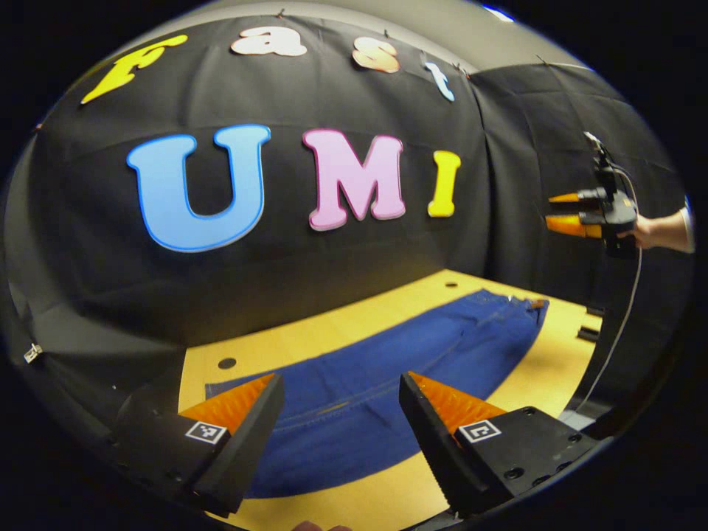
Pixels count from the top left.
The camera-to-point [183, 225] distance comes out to 38.8 cm.
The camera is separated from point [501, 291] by 74.9 cm.
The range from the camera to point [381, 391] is 39.1 cm.
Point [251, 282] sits 53.5 cm from the camera.
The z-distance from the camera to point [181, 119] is 31.0 cm.
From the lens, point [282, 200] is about 51.0 cm away.
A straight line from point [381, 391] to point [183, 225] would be 55.0 cm long.
